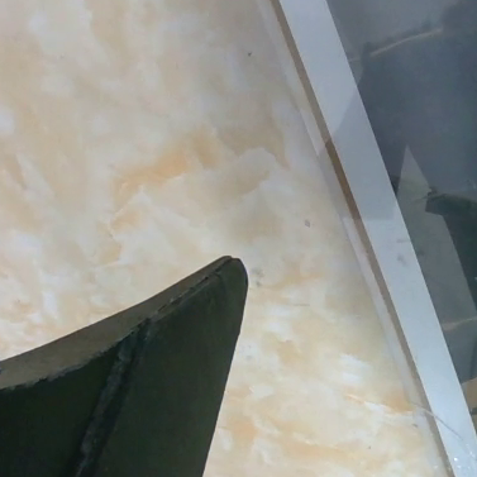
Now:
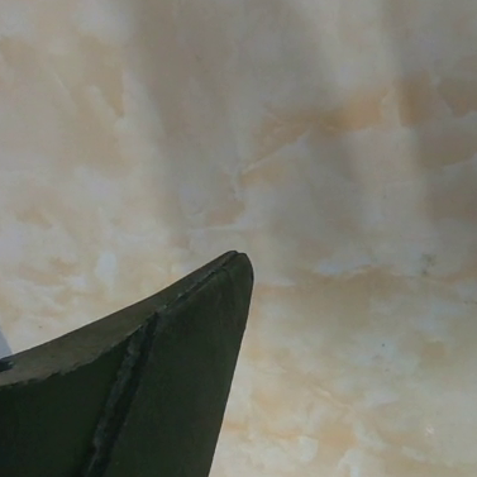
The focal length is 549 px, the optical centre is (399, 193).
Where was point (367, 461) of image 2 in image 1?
[271, 446]
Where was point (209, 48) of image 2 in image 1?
[64, 130]
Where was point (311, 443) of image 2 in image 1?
[227, 434]
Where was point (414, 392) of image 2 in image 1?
[285, 385]
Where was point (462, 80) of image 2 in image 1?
[231, 126]
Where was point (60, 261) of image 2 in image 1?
[20, 302]
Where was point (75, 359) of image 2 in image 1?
on the gripper
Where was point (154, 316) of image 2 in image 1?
on the gripper
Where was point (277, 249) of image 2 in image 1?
[153, 277]
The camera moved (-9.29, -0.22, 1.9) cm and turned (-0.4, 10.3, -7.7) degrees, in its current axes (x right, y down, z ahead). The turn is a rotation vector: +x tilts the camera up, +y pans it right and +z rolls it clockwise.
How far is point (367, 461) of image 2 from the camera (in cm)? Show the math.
Same point in image 1: (271, 446)
Lens distortion: small
With the camera's turn undone = (271, 446) rotated by (0.4, -10.3, 7.7) degrees = (126, 431)
Shift in x = 126 - 367 = -241 px
Pixels from centre = 126 - 399 = -273 px
Depth = (focal length · move right - pixels from centre · move ahead) / shift = (549 · (-9.29) - (-273) · 1.9) / (-241) = (-5100.21 - (-518.7)) / (-241) = -4581.51 / (-241) = 19.0 cm
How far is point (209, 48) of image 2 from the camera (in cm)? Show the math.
Same point in image 1: (64, 130)
Lens distortion: too large to triangulate
Depth ≈ 14.5 cm
